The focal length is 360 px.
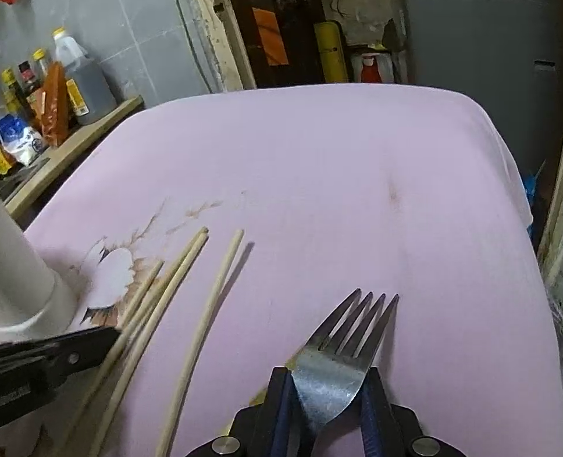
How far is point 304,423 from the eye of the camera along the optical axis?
0.11 m

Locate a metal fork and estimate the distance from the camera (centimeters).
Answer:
(341,358), 12.2 centimeters

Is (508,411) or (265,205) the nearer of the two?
(508,411)

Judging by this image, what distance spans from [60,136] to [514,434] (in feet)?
2.92

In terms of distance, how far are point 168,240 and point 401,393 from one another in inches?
7.08

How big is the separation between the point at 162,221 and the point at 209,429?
0.17m

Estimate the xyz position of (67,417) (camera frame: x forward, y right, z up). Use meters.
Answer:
(0.151, -0.123, -0.096)

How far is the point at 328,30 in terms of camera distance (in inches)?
55.63

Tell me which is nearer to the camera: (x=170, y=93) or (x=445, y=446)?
(x=445, y=446)

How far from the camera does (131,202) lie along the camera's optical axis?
29.8cm

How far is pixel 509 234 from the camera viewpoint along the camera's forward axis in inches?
6.43

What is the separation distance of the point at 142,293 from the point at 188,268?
0.110 feet

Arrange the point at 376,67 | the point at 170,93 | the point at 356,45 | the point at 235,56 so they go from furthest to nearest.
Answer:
1. the point at 356,45
2. the point at 376,67
3. the point at 170,93
4. the point at 235,56

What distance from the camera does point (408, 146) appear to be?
24.4 cm

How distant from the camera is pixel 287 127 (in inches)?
12.55

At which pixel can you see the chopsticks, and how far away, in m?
[202, 328], 0.168 m

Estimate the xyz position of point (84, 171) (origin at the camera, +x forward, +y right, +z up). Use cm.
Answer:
(40.6, -25.1, 8.1)

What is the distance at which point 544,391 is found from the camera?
0.10m

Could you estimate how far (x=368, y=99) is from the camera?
32.9 cm
